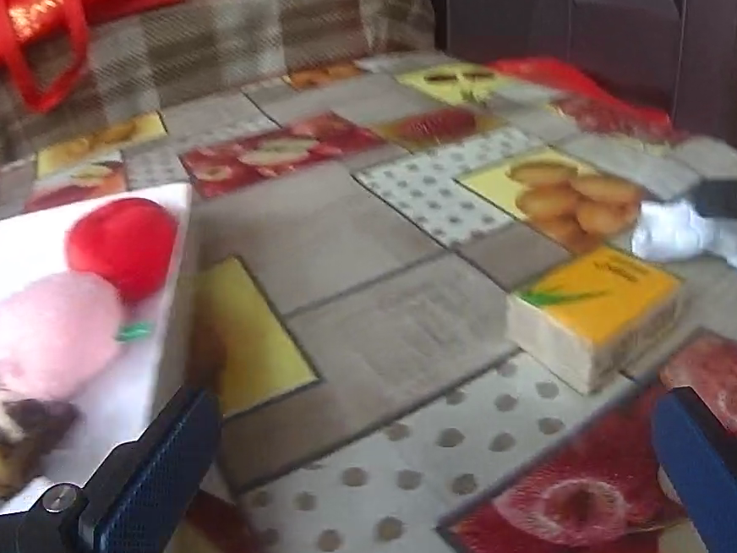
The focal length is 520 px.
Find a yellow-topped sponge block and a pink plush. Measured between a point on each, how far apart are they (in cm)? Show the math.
Yellow-topped sponge block: pixel (600, 315), depth ≈ 20.2 cm
Pink plush: pixel (55, 328), depth ≈ 17.6 cm
Gap in the image plane ≈ 22.7 cm
Depth gap = 20.2 − 17.6 = 2.6 cm
Distance = √(gap in the image plane² + depth gap²) = √(22.7² + 2.6²) = 22.8 cm
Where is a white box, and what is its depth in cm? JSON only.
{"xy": [177, 290], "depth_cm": 20.9}
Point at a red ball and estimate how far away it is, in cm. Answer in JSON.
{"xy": [127, 243], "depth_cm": 22.9}
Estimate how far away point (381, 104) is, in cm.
51.7
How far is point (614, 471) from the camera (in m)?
0.17
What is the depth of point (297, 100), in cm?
54.8
